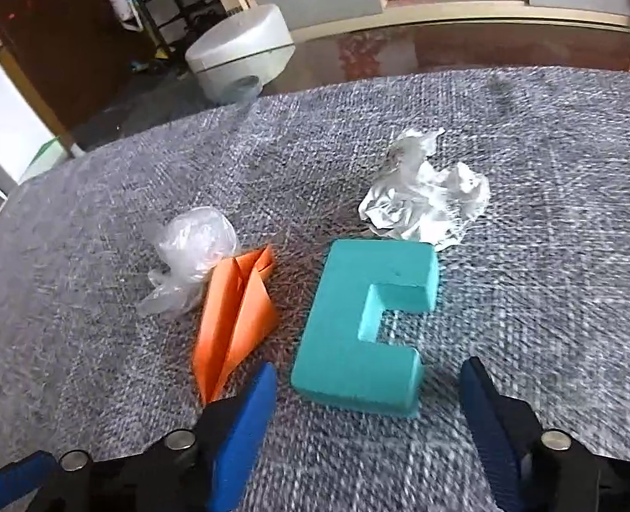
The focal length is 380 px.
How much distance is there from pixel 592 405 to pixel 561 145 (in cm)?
12.8

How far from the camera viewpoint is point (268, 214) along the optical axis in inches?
7.66

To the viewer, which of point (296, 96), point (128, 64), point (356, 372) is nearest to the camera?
point (356, 372)

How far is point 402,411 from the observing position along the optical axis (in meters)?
0.106

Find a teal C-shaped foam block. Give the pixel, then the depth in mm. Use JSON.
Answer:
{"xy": [347, 324], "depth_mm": 122}

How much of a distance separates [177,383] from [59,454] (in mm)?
98

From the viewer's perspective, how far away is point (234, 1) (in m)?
1.165

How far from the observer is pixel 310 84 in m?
0.276

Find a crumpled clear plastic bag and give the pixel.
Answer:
(192,256)

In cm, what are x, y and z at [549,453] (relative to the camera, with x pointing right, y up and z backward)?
(4.7, -4.1, -6.0)

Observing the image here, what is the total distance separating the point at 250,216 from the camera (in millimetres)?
199

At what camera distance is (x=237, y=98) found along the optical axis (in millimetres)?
305

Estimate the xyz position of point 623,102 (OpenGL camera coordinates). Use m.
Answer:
(0.179, 0.096, -0.159)

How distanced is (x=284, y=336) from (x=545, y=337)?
9.9cm

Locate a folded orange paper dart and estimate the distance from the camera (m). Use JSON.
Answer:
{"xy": [235, 321], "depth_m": 0.151}

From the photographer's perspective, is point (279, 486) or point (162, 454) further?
point (279, 486)

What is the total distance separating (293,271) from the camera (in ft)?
0.553

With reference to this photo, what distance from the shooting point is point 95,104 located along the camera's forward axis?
5.863ft

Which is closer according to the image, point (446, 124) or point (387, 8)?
point (446, 124)

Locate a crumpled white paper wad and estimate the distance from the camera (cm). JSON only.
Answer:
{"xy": [421, 194], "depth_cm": 13.1}

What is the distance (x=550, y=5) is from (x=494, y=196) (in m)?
1.269
